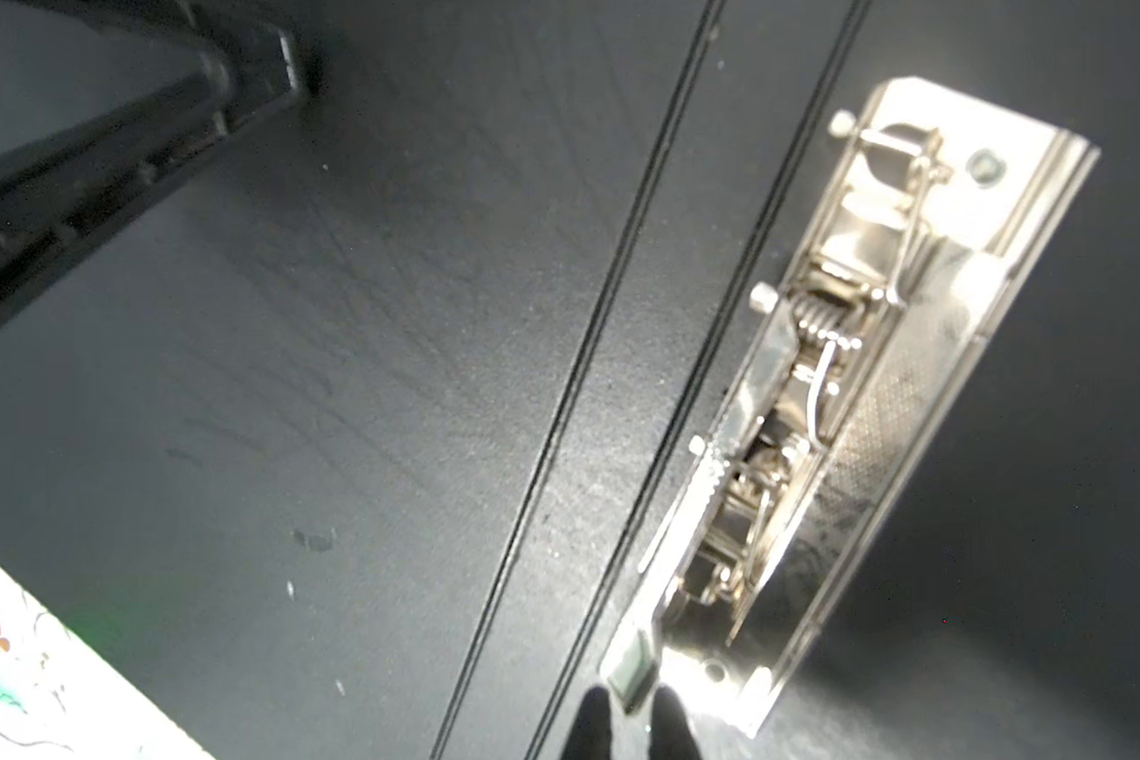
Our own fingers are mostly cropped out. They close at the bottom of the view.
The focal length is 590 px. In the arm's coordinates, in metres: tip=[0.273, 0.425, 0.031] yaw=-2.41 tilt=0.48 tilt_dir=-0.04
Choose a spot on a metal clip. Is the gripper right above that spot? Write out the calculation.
Metal clip: at (955, 183)
Where the gripper would land: (635, 703)
Gap right in the image ~ 0.043 m
Gap up in the image ~ 0.077 m
Image right, in the arm's axes = (cos(yaw), sin(yaw)) = (cos(-2.41), sin(-2.41)) = (-0.744, -0.668)
Image up, in the arm's axes = (-sin(yaw), cos(yaw)) = (0.668, -0.744)
Move = gap right * image right + gap up * image up = 0.043 * (-0.744, -0.668) + 0.077 * (0.668, -0.744) = (0.019, -0.086) m
Goal = tip + move = (0.273, 0.425) + (0.019, -0.086) = (0.292, 0.339) m
Length of the move = sqrt(0.019**2 + (-0.086)**2) = 0.088 m
Lined up (within 0.02 m)? 0.088 >= 0.02, so no
